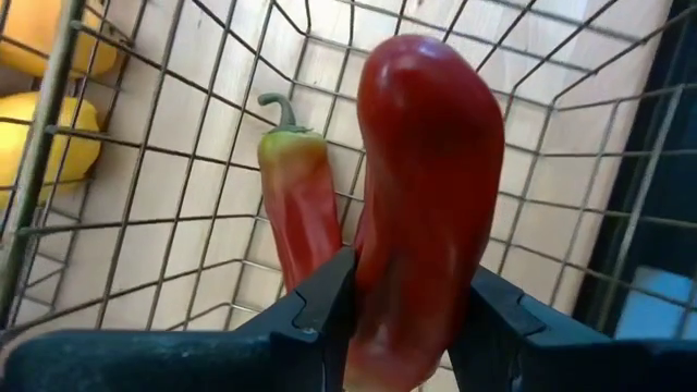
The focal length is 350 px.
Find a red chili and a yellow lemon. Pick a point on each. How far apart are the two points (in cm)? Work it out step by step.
Red chili: at (294, 159), depth ≈ 18.9 cm
Yellow lemon: at (17, 105), depth ≈ 18.9 cm
Offset across the image ≈ 15.2 cm
Depth offset = 18.9 - 18.9 = 0.0 cm
Total distance = sqrt(offset across the image^2 + depth offset^2) = sqrt(15.2^2 + 0.0^2) = 15.2 cm
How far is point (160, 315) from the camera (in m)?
0.23
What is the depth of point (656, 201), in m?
0.22
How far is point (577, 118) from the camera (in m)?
0.22
